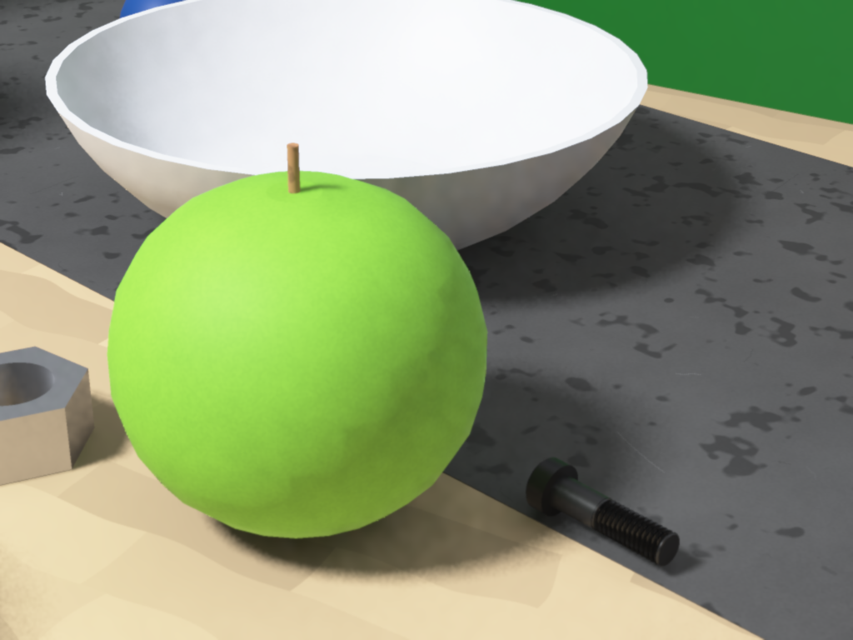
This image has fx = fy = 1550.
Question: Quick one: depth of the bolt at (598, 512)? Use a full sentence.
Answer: The estimated depth of the bolt at (598, 512) from the camera is 13 in.

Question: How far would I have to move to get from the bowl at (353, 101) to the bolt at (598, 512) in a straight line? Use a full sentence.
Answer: The bolt at (598, 512) lies at a distance from the bowl at (353, 101) of about 10 in.

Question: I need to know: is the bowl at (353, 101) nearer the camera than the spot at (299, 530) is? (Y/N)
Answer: N

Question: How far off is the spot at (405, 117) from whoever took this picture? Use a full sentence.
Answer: The spot at (405, 117) lies at roughly 21 in from the camera.

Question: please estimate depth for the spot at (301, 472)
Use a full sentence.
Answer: The distance from the camera to the spot at (301, 472) is 12 in.

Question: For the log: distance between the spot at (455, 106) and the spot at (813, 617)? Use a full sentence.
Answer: Between the spot at (455, 106) and the spot at (813, 617), the distance is 11 in.

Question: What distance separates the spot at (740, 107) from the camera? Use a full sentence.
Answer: In this image, the depth of the spot at (740, 107) is roughly 23 in.

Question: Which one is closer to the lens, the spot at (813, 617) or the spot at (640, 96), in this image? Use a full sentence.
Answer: Between the spot at (813, 617) and the spot at (640, 96), the one more in the foreground is the spot at (813, 617).

